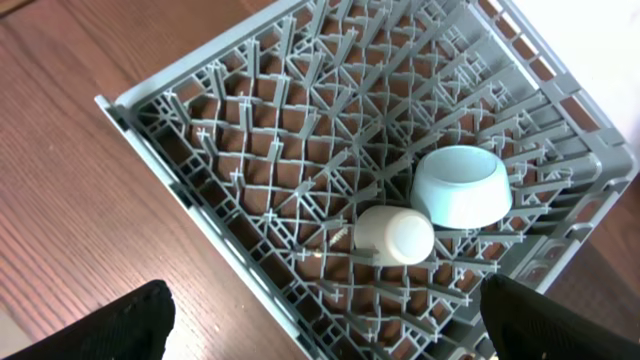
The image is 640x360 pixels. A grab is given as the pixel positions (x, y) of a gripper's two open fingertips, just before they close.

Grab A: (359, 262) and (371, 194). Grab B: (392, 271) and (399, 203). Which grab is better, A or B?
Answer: B

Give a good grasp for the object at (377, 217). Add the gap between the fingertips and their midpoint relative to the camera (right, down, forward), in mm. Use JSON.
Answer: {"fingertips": [[393, 274], [394, 198]], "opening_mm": 85, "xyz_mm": [81, 63, 368]}

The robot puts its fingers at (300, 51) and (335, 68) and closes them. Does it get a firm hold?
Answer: Yes

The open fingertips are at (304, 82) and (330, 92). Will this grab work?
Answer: No

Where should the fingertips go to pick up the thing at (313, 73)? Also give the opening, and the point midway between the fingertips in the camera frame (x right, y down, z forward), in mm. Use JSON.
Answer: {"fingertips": [[303, 62], [328, 67]], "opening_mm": 35, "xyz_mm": [-8, -159, 447]}

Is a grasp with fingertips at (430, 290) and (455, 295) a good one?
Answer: No

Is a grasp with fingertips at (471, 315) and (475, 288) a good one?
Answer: No

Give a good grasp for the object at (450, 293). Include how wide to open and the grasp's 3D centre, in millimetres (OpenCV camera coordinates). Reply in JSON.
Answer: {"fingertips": [[440, 307], [445, 279]], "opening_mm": 37, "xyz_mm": [161, 151, 432]}

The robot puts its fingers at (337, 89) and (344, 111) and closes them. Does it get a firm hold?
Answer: No

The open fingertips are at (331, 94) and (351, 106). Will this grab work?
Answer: Yes

